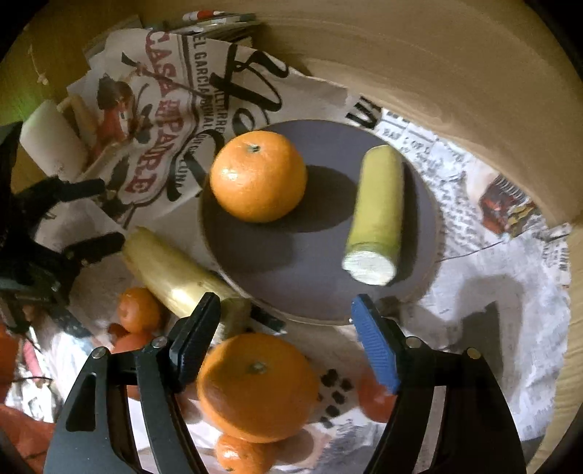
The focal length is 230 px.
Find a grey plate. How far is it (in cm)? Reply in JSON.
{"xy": [286, 262], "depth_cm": 15.6}
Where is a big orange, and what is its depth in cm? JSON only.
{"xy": [258, 173], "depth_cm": 12.9}
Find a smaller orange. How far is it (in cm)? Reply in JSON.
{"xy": [138, 308], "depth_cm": 12.0}
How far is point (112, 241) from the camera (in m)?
0.13
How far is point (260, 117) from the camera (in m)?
0.23
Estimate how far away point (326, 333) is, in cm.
13.9
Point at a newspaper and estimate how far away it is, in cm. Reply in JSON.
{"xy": [168, 99], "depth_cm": 20.2}
